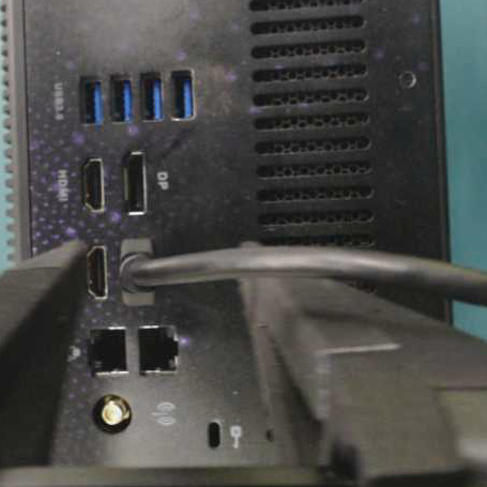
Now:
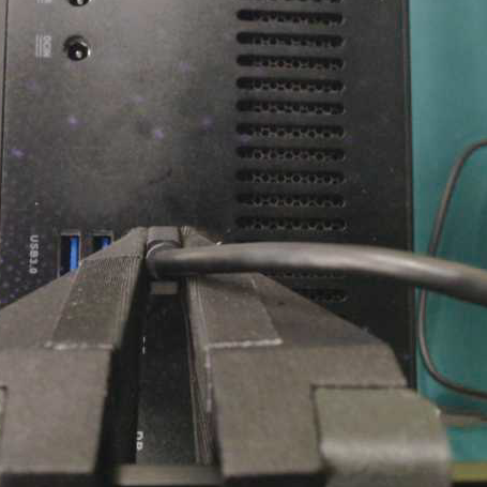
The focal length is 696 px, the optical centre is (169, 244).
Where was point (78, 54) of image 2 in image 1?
out of view
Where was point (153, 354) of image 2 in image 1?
[175, 189]
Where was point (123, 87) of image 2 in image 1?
out of view
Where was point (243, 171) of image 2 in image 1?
[258, 1]
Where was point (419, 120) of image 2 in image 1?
out of view
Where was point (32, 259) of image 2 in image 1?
[57, 106]
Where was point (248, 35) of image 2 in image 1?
out of view
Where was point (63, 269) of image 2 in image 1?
[87, 113]
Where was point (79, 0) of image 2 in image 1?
out of view
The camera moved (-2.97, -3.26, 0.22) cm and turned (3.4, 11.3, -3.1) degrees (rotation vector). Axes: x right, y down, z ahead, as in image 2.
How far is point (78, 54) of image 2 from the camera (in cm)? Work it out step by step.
Same point in image 1: out of view, so can't triangulate
Depth ≈ 18.4 cm
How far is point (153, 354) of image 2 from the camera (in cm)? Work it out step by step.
Same point in image 1: (175, 189)
Lens distortion: small
Without the rotation = (175, 189) rotated by (-3.4, -11.3, 3.1) degrees = (38, 227)
Parallax in y = 227 - 354 = -127 px
Pixels from centre = 227 - 244 = -17 px
Depth = (focal length · move down - pixels from centre · move ahead) / parallax = (696 · (-3.26) - (-17) · 0.22) / (-127) = (-2268.96 - (-3.74)) / (-127) = -2265.22 / (-127) = 17.8 cm
